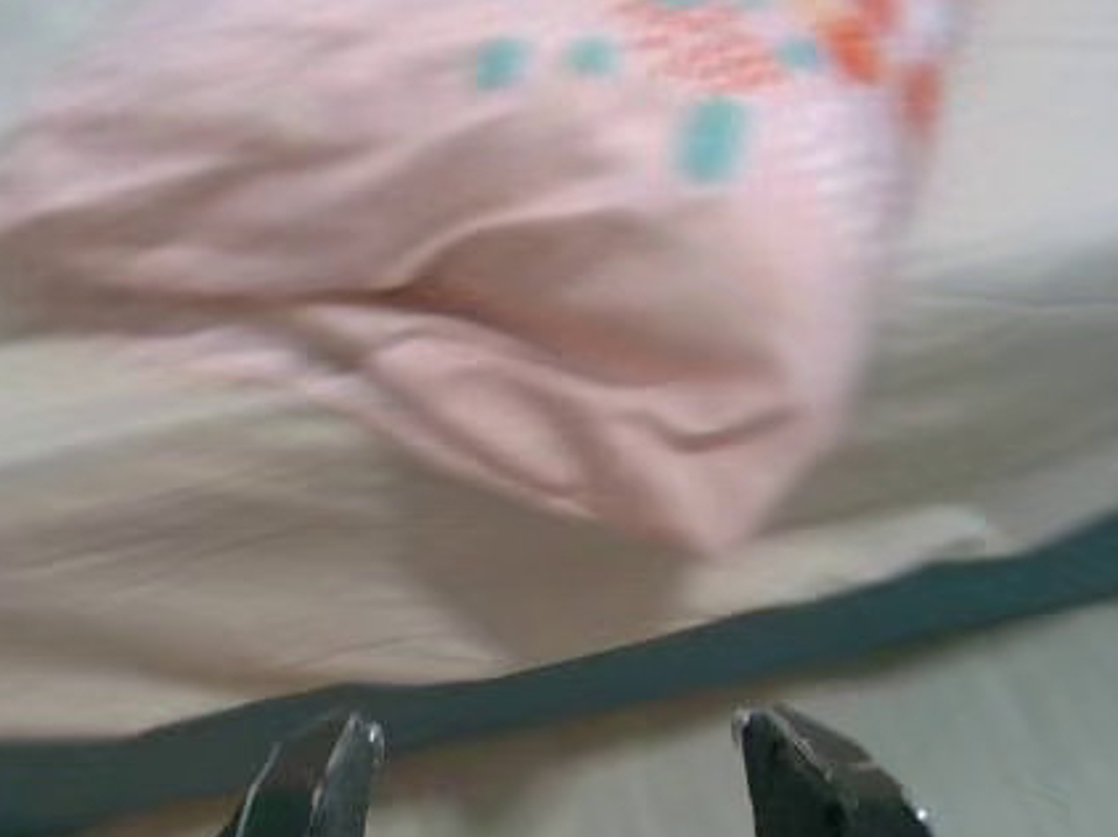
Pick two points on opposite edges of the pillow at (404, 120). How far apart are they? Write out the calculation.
Actual size: about 38.3 cm
Edge pixels: (115, 34), (879, 262)
Size in pixels = sqrt((879 - 115)^2 + (262 - 34)^2) = 797 px
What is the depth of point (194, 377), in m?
0.55
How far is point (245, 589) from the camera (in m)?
0.60
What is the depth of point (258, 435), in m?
0.54
